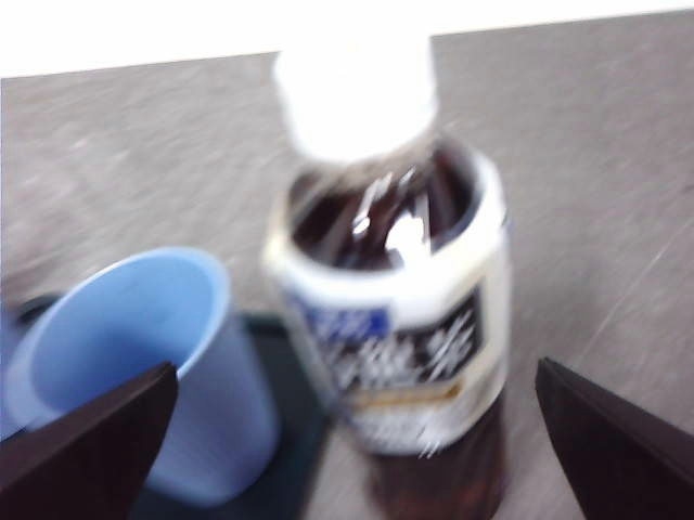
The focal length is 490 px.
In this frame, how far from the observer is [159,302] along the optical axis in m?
0.24

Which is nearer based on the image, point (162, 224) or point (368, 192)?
point (368, 192)

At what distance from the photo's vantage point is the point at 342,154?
9.8 cm

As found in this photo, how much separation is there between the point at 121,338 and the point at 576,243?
0.28 meters

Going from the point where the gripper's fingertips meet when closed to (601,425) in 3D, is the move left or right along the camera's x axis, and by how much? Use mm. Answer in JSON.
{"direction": "right", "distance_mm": 46}

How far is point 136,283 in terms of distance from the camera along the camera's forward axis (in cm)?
22.8

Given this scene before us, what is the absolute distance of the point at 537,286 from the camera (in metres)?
0.30

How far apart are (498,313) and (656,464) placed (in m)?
0.05

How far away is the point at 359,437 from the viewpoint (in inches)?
6.11

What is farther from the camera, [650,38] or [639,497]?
[650,38]

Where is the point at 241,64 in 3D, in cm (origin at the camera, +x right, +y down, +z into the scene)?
(-14.7, -24.9, 63.0)

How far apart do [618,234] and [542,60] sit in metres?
0.25

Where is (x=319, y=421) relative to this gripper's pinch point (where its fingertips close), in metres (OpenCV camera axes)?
(-0.020, 0.058, 0.139)

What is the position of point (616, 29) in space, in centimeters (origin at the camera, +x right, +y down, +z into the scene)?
(27.0, -23.7, 50.7)

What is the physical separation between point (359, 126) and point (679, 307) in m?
0.26

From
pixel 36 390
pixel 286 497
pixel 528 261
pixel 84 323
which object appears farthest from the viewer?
pixel 528 261

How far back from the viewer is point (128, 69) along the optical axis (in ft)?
2.26

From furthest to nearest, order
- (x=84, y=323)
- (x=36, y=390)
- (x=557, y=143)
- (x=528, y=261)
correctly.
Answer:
(x=557, y=143) > (x=528, y=261) > (x=84, y=323) > (x=36, y=390)

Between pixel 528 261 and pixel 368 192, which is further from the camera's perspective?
pixel 528 261

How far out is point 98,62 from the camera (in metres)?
0.71

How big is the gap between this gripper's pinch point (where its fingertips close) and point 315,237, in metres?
0.04

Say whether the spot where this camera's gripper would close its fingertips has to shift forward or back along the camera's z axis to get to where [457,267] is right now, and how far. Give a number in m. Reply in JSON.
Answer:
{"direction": "back", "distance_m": 0.019}

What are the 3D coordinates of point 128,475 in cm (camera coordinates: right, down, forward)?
(-4.7, 4.5, 10.2)

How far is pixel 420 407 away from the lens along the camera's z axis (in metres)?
0.13

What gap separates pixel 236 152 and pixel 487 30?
0.32 metres

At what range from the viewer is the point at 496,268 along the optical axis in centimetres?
11.2

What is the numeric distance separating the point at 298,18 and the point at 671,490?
2.090 ft
